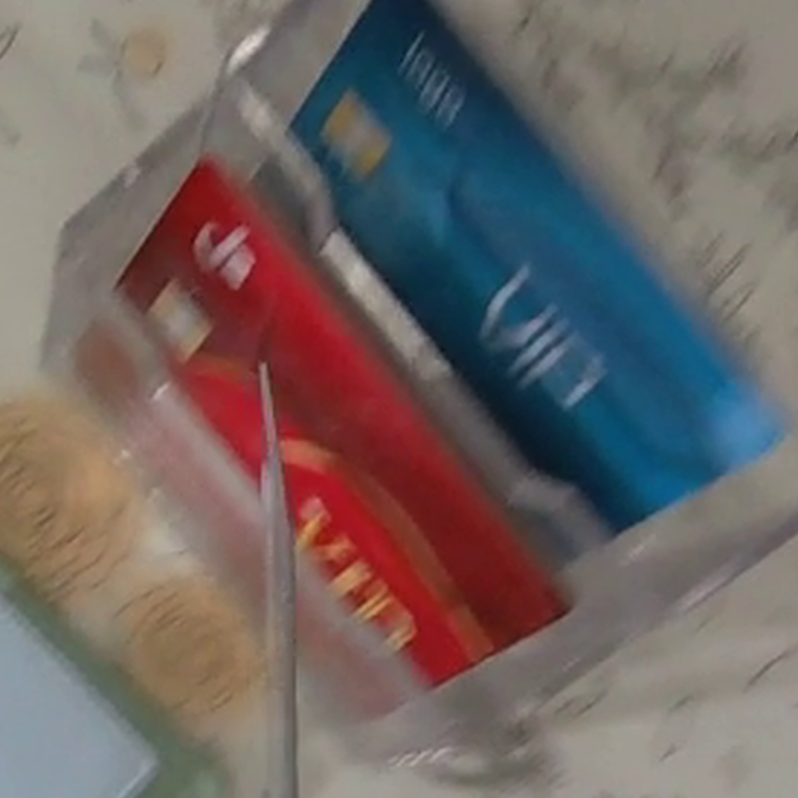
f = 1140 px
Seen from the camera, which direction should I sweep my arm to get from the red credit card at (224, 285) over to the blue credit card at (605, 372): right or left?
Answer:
right
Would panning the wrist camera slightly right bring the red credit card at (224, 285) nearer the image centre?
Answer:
no
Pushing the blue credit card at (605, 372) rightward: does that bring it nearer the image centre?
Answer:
no
